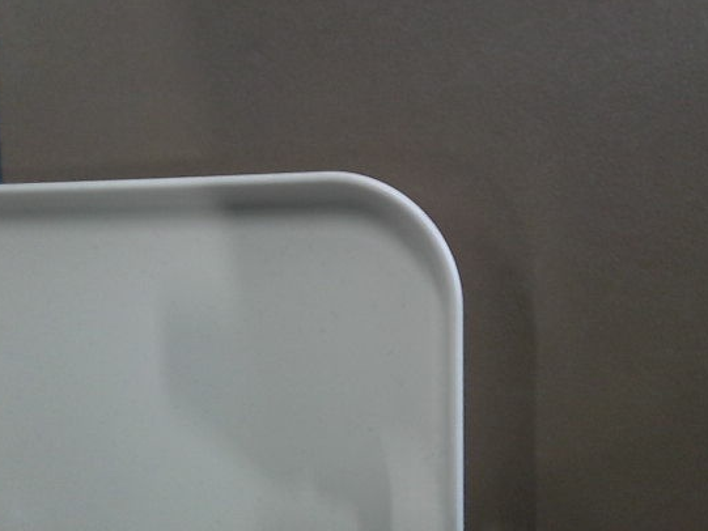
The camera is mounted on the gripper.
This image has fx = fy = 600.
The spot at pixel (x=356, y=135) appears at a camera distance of 17.1 cm.
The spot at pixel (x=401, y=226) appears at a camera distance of 16.5 cm.
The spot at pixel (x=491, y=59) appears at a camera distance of 15.8 cm.
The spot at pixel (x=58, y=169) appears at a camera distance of 20.3 cm.
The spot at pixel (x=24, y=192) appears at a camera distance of 19.4 cm.
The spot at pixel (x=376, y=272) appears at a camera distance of 16.9 cm.
